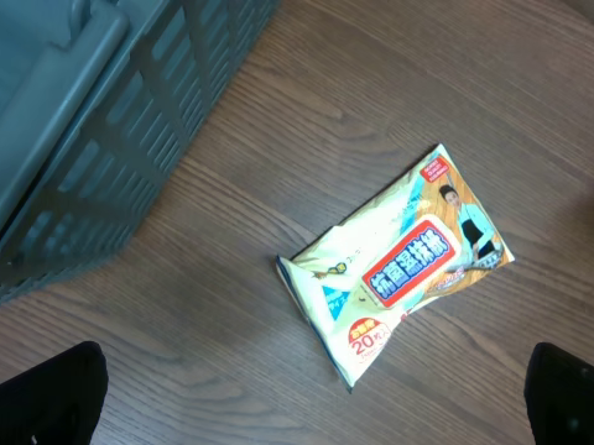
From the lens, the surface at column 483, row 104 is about 42.4 cm away.
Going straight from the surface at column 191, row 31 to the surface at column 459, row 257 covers 28.7 cm.
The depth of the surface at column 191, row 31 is 20.6 cm.
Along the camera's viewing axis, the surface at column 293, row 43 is 41.1 cm out.
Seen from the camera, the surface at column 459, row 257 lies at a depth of 36.2 cm.
